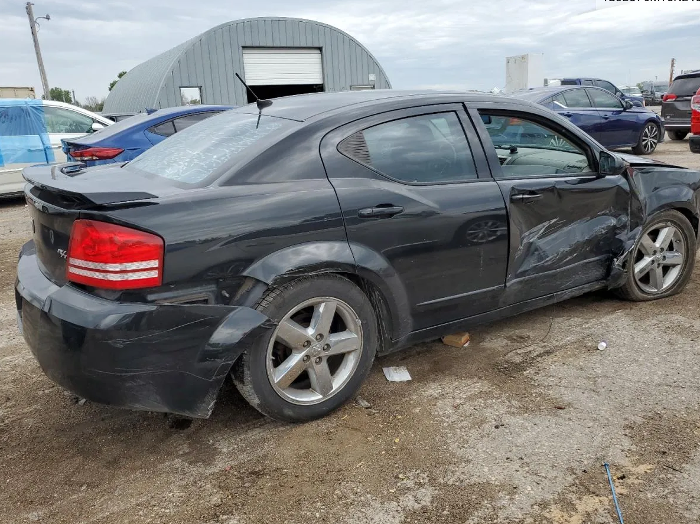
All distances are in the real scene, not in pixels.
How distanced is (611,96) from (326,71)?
53.3ft

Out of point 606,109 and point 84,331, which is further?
point 606,109

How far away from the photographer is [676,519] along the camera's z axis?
2.19 meters

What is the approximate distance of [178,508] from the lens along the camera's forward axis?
7.76 ft

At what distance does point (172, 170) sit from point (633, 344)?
2.89m

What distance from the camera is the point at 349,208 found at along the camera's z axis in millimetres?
2840

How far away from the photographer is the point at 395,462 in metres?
2.59

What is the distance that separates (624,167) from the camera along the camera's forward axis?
391 cm

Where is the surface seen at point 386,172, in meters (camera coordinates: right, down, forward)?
(0.18, -0.45, 3.04)

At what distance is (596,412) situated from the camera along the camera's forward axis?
293cm

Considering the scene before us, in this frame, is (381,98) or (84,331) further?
(381,98)

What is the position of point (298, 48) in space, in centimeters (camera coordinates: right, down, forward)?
(-220, -917, 2597)

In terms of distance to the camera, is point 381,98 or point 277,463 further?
point 381,98

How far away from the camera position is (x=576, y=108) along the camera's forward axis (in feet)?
38.7

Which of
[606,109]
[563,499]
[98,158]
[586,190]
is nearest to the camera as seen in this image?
[563,499]

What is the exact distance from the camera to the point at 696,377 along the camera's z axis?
3.24 metres

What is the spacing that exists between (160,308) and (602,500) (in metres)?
1.87

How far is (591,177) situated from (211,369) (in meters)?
2.62

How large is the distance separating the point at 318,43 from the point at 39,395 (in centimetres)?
2491

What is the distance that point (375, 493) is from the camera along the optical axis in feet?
7.91

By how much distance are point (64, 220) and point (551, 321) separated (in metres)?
3.08

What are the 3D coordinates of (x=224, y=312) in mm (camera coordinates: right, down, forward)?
(-521, 210, 2521)

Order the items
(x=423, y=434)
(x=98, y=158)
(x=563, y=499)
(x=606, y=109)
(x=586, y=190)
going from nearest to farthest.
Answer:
(x=563, y=499) → (x=423, y=434) → (x=586, y=190) → (x=98, y=158) → (x=606, y=109)
